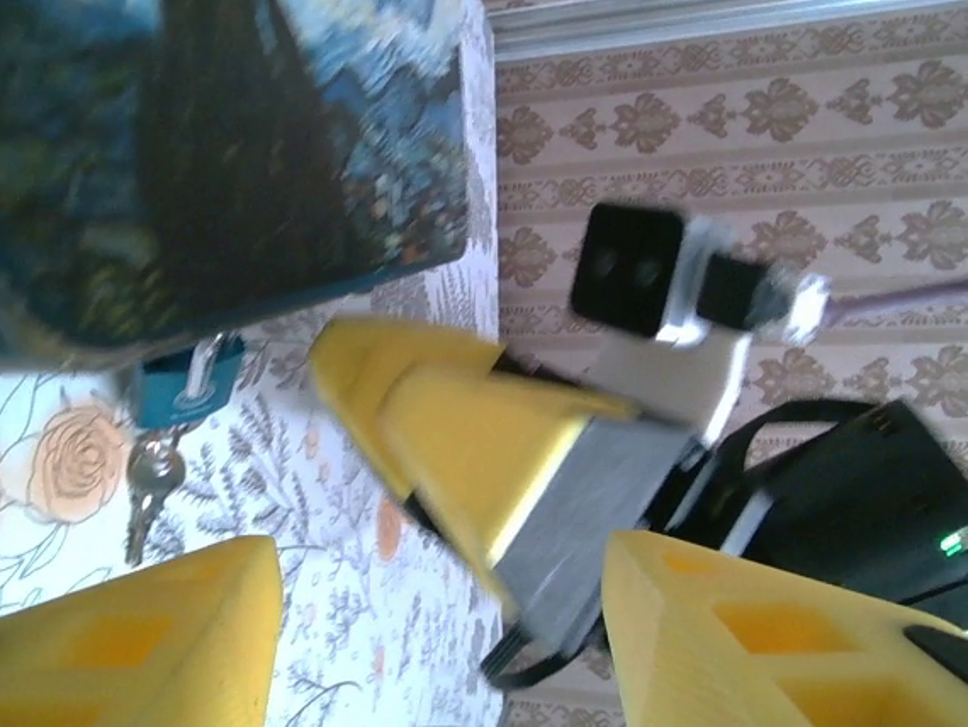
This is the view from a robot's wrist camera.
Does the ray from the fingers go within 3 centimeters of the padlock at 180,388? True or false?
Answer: False
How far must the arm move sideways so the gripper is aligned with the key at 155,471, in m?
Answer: Left by 0.075 meters
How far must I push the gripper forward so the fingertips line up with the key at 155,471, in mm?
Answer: 69 millimeters
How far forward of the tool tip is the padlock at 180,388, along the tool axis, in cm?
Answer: 6.3 centimeters
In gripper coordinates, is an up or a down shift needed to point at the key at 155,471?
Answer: Down
